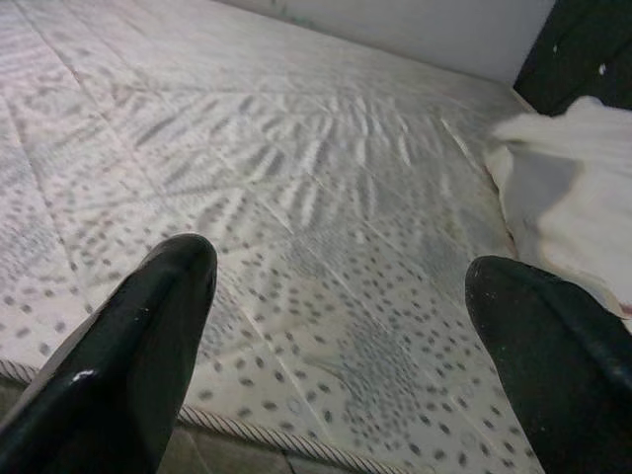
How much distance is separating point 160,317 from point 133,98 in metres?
0.613

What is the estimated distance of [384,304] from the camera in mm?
366

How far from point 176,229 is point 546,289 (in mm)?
352

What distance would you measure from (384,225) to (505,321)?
0.393 metres

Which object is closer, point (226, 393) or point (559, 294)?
point (559, 294)

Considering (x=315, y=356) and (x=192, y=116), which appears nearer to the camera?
(x=315, y=356)

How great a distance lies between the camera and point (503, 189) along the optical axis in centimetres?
58.2

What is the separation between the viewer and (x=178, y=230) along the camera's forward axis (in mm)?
379

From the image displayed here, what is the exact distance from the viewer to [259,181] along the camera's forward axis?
1.593ft

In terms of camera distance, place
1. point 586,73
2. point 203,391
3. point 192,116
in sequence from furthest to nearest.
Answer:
point 586,73 > point 192,116 > point 203,391

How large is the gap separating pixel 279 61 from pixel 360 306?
2.465 ft

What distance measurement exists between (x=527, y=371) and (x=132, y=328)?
0.072 metres

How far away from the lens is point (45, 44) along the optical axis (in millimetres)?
665

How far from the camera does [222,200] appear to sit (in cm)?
43.3

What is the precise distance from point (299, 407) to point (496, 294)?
212 mm

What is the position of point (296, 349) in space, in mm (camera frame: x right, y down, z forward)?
(-17, 86, 304)

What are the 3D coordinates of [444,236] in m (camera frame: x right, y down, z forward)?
(0.155, 0.002, 0.494)

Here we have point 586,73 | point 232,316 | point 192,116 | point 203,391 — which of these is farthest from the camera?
point 586,73

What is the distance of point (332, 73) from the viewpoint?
958mm

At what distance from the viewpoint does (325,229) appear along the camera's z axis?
0.437 m

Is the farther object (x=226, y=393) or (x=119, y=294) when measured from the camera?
(x=226, y=393)

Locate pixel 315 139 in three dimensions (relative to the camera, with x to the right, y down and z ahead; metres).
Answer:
(-0.005, -0.149, 0.625)

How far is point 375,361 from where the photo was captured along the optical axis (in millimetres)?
311
